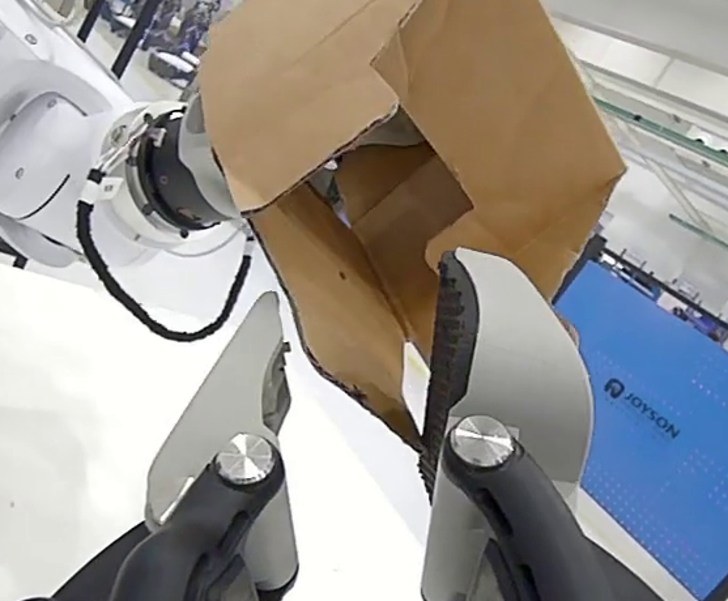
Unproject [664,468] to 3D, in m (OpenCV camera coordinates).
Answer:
(1.221, 0.720, 2.574)

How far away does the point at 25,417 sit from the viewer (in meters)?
0.47

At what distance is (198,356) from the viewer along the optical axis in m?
0.69

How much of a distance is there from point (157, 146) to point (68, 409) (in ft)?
0.92

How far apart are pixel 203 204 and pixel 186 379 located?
0.36 meters

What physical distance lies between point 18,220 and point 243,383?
32.2 cm

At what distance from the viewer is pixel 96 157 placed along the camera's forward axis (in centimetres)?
35.4

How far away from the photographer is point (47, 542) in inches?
15.25

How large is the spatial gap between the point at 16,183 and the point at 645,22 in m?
6.52

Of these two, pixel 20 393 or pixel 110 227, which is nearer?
pixel 110 227

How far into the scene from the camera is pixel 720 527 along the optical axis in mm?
2400

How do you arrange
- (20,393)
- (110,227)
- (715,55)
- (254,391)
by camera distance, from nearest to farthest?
(254,391) → (110,227) → (20,393) → (715,55)

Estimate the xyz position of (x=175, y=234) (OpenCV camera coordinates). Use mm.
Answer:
(-105, -33, 344)

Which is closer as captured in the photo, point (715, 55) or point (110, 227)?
point (110, 227)

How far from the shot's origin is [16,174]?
366mm

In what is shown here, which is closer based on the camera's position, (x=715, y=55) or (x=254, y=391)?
(x=254, y=391)

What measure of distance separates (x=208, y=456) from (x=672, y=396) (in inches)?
112.87

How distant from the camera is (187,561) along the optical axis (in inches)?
2.95

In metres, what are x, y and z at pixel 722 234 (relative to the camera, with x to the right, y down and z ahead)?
(3.082, -0.546, 5.386)

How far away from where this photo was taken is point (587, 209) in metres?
0.18

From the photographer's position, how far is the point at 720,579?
2351mm

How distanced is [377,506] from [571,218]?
1.650 feet

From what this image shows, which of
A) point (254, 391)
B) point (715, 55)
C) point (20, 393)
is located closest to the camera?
point (254, 391)
